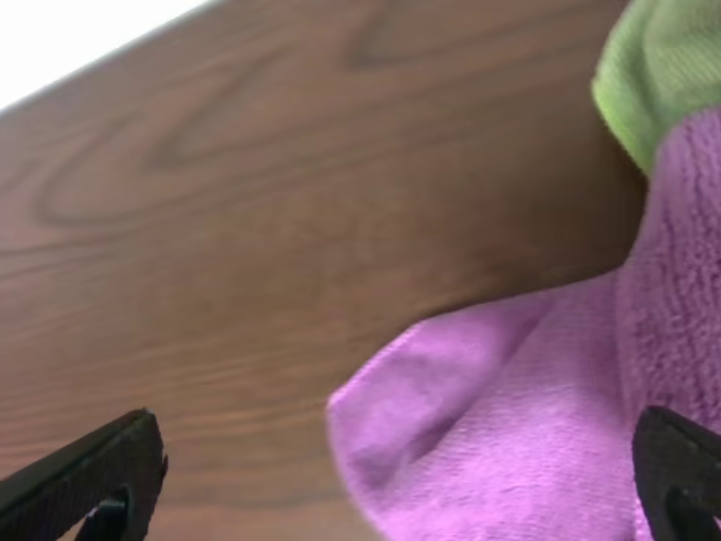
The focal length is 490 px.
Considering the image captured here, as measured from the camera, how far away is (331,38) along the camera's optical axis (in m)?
0.263

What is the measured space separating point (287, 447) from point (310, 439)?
0.038 ft

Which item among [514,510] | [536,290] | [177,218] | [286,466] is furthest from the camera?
[177,218]

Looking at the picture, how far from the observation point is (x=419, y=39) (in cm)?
23.7

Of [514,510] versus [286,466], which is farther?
[286,466]

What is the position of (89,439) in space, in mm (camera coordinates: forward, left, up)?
(81, 43, -27)

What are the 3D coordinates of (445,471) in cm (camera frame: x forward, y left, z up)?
(16.3, -2.9, -6.8)

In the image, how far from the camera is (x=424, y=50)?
0.234 meters

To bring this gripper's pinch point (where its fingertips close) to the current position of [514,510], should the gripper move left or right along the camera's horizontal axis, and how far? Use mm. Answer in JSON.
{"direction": "right", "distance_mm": 44}

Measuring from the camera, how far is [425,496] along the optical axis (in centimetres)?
16.6

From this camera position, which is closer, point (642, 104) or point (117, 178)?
point (642, 104)

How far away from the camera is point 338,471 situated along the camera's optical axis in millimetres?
198

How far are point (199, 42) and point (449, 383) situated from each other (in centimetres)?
26.4

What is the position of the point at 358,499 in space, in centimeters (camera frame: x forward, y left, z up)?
(18.0, 0.1, -8.5)

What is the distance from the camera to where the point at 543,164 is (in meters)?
0.194

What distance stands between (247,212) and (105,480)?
18.7 cm

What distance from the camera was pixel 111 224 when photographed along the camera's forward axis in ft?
0.983

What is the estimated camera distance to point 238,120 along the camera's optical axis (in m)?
0.277

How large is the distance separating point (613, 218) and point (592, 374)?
0.208ft

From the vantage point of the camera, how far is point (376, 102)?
238 millimetres

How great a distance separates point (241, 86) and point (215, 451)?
19.7 centimetres

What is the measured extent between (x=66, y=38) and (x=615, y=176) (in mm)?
363

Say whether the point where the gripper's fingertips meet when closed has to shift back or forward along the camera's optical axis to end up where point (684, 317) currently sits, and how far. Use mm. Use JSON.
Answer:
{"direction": "forward", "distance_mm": 34}

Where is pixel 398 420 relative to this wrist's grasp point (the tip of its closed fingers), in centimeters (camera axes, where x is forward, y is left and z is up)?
(9.1, -0.9, -2.3)

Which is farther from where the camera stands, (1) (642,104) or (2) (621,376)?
(1) (642,104)

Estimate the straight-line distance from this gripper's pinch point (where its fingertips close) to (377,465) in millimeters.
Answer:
95

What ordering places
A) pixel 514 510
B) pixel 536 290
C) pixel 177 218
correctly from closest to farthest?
pixel 514 510
pixel 536 290
pixel 177 218
